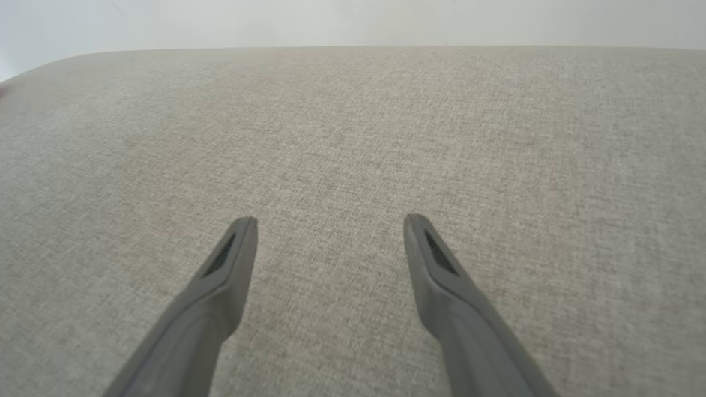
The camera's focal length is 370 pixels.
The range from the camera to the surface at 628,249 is 10.7 cm.
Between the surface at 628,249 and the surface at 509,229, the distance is 3.2 cm.
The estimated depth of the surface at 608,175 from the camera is 13.0 cm.
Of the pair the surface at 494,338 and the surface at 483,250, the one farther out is the surface at 483,250.
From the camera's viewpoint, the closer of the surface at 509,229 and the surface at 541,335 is the surface at 541,335.
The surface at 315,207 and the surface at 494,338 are 8.2 cm apart.
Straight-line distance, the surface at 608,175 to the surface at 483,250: 5.8 cm.
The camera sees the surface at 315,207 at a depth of 13.7 cm.
